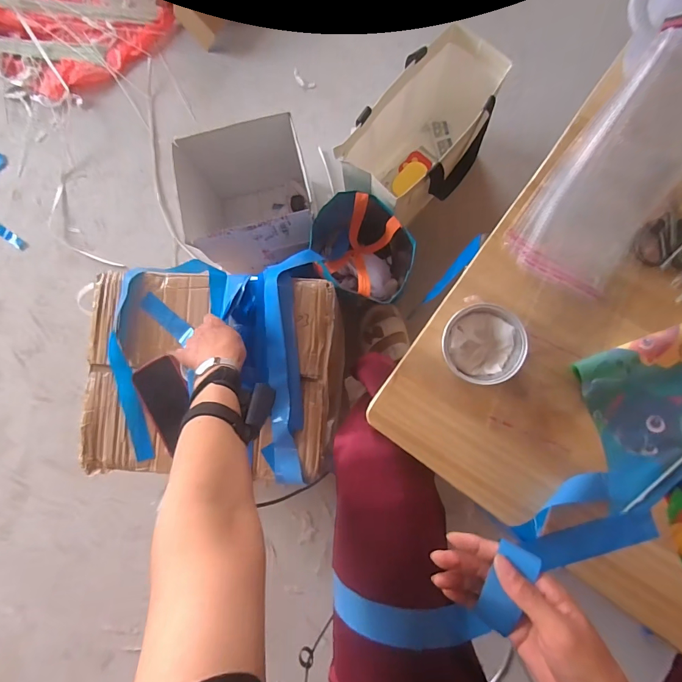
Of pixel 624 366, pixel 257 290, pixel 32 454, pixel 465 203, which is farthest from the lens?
pixel 32 454

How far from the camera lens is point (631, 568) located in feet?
1.287

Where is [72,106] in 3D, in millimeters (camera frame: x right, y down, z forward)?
(-778, -679, 1109)

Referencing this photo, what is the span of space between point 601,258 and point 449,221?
59.2 centimetres

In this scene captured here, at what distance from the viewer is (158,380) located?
26.74 inches

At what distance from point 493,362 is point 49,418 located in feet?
3.949

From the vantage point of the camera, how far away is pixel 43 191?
1.116 meters

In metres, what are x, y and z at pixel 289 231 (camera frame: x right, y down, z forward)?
(-0.107, -0.227, 0.793)

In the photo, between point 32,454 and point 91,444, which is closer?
point 91,444

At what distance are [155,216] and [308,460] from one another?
82.9cm

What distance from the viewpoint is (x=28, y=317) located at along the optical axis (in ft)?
3.551

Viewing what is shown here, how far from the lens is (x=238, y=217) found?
107.2cm

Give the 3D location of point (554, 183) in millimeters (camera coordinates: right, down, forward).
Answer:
(245, -181, 439)

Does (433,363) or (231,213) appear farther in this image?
(231,213)

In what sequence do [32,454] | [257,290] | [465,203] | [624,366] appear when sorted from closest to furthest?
[624,366]
[257,290]
[465,203]
[32,454]

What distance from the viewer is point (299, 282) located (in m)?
0.672

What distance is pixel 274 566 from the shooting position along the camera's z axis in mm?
927

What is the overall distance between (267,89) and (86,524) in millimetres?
1320

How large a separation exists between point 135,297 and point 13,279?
0.707m

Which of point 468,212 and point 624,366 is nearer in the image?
point 624,366

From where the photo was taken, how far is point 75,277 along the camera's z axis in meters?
1.092

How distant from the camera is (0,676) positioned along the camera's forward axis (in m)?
1.032

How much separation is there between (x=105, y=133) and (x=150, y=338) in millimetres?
803
